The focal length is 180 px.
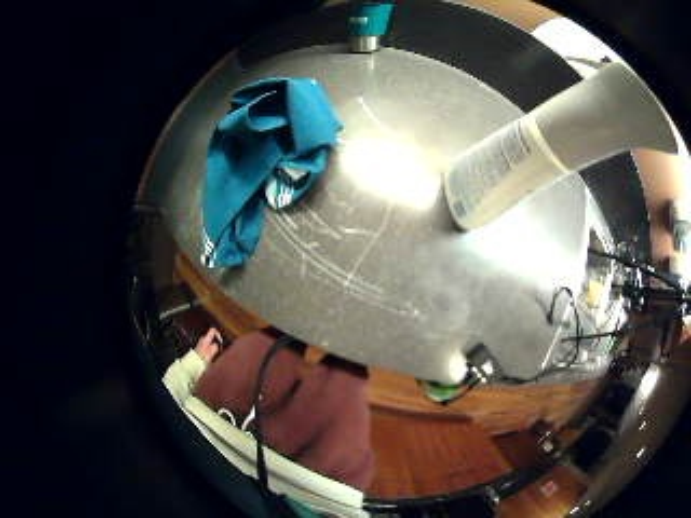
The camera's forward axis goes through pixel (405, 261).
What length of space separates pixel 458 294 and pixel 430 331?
6.1cm

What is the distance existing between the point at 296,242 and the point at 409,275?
159 millimetres

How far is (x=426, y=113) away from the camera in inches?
9.43

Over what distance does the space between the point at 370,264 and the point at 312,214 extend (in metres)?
0.108

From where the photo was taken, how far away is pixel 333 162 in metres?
0.222

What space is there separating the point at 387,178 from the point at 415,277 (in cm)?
14.1

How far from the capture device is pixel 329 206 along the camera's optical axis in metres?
0.220

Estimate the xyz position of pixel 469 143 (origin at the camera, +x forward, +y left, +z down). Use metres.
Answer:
(0.240, -0.108, -0.196)

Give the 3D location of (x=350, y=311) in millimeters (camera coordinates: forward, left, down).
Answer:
(219, 71, 66)

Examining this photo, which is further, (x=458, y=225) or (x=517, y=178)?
(x=458, y=225)

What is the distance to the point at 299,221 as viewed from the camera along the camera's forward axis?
0.213 meters

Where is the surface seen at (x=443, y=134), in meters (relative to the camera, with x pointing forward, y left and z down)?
(0.237, -0.063, -0.206)

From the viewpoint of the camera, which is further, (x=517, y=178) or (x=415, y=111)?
(x=415, y=111)

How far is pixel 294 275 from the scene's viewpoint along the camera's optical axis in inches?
8.26

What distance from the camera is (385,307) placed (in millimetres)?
220

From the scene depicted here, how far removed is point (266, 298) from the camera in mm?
200

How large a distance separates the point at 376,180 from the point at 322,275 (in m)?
0.148

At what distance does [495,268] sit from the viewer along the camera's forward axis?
23.7 cm

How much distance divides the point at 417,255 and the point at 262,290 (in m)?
0.230

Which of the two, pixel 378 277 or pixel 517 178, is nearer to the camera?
pixel 517 178

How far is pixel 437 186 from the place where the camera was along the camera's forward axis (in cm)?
23.0
